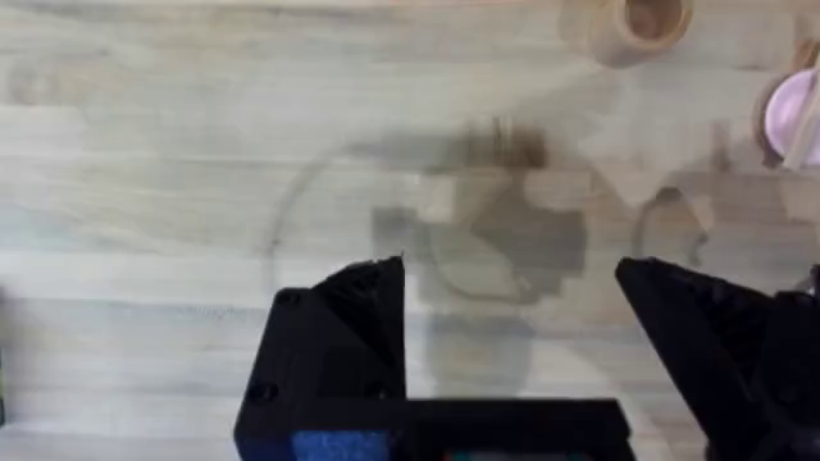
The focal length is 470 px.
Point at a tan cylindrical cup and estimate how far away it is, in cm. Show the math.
Pixel: (656, 30)
Edge pixels: (588, 33), (683, 33)
Apparent span = 683 - 588 = 95 px
Physical span ≈ 7.3 cm
Distance from the camera = focal length * physical span / apparent span = 470 * 7.3 / 95 = 36.1 cm
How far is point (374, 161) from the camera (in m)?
0.434
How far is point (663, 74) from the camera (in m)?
0.415
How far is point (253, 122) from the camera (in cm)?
43.5
